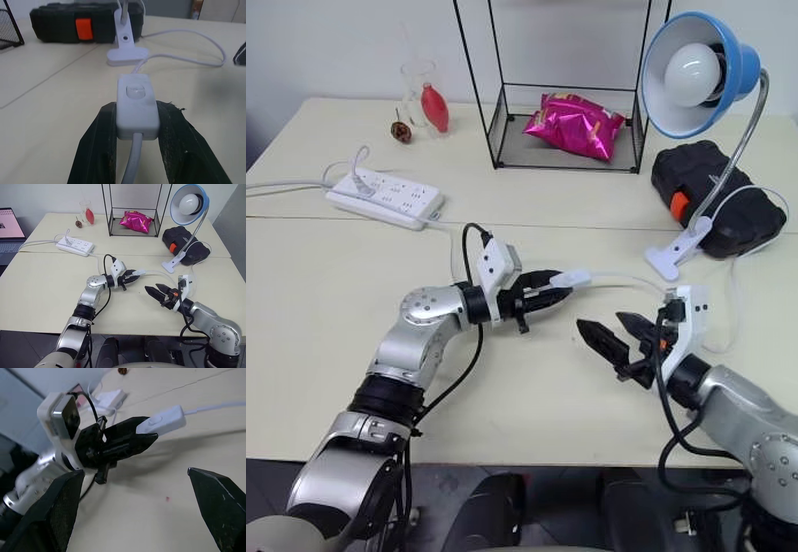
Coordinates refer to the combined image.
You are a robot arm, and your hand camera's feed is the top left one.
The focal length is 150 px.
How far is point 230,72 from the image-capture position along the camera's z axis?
0.239 meters

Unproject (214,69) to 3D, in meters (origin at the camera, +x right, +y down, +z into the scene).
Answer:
(0.147, -0.035, 0.243)

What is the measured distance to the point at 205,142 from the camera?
6.2 centimetres

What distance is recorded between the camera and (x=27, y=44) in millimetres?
355

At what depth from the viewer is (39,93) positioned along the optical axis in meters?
0.203

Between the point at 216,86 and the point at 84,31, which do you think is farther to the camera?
the point at 84,31

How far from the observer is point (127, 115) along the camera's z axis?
0.081 m

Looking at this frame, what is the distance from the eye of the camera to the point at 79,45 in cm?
34.0

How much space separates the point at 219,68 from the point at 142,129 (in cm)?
23.5

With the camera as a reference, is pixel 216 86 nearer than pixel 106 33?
Yes

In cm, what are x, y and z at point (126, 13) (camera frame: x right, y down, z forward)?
(0.6, -13.7, 26.4)

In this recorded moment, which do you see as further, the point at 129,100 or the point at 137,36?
the point at 137,36

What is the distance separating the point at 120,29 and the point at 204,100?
18.9 centimetres

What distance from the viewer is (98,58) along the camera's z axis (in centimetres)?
28.9

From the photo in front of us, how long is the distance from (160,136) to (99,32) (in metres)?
0.298

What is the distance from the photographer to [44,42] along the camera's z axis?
36.5 centimetres
